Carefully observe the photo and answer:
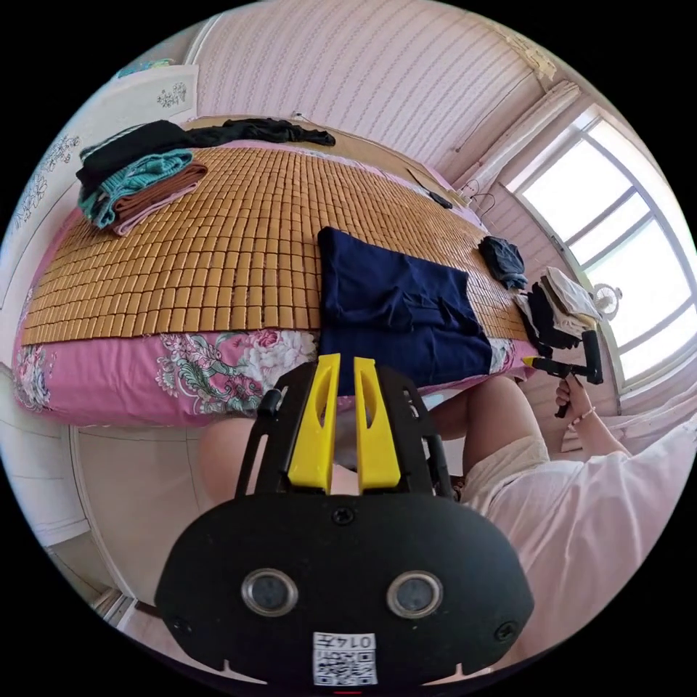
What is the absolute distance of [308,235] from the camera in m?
0.465

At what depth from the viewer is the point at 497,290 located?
2.785 feet

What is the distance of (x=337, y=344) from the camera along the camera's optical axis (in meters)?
0.367

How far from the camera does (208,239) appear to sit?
13.64 inches

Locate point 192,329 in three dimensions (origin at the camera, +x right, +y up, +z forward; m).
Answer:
(-0.271, 0.044, 0.286)

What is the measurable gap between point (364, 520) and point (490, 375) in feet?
2.483

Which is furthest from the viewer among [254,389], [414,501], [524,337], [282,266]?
[524,337]

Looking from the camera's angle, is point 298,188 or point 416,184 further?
point 416,184

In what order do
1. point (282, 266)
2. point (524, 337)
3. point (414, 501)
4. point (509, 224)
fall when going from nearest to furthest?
point (414, 501) < point (282, 266) < point (524, 337) < point (509, 224)

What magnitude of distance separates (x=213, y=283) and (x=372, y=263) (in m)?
0.365

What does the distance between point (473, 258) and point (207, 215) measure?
113.1 cm

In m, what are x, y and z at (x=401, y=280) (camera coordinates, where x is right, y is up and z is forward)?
(0.135, 0.195, 0.507)

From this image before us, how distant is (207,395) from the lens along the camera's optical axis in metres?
0.285

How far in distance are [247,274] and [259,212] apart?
9.55 inches

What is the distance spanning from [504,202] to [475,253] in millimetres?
1740

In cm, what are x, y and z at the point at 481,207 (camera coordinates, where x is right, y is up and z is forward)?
(161.2, 181.1, 179.7)

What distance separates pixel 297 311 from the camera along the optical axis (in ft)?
1.226

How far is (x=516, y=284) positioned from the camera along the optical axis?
950 millimetres

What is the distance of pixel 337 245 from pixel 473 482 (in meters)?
0.638

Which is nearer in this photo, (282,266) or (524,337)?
(282,266)

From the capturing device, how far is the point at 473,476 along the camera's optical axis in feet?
1.290

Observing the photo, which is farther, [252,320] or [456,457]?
[456,457]

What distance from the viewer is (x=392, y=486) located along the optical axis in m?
0.060
